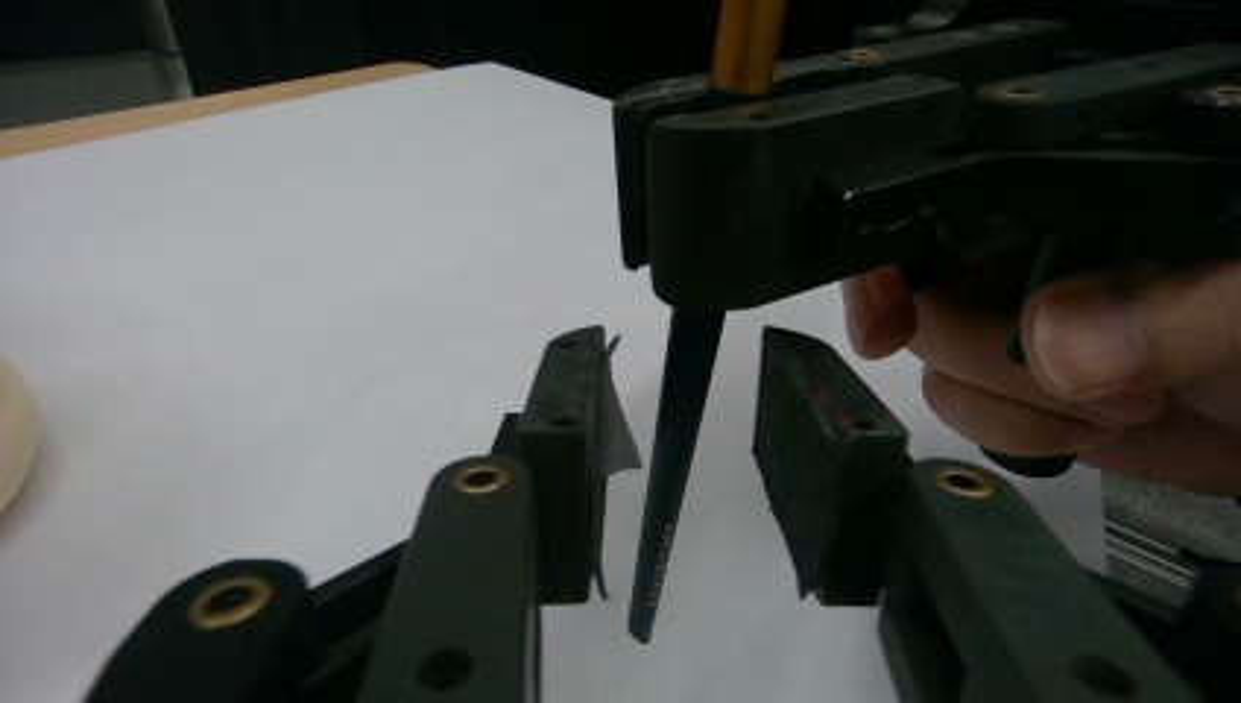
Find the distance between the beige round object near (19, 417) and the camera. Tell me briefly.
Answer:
Around 0.164 m.
